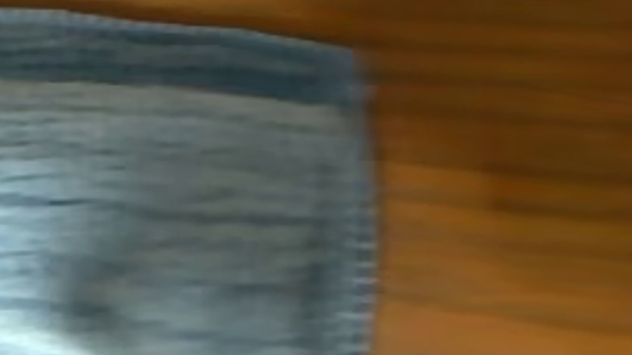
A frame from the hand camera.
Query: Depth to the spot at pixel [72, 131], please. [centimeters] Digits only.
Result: 13.1
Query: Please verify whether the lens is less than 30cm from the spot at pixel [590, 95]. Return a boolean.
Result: true
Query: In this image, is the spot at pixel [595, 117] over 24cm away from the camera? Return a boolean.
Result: false
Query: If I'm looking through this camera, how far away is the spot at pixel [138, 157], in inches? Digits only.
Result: 5.1
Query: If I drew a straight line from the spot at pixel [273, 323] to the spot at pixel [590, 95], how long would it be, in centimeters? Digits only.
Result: 6.4
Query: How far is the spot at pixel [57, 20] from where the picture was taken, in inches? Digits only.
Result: 5.4
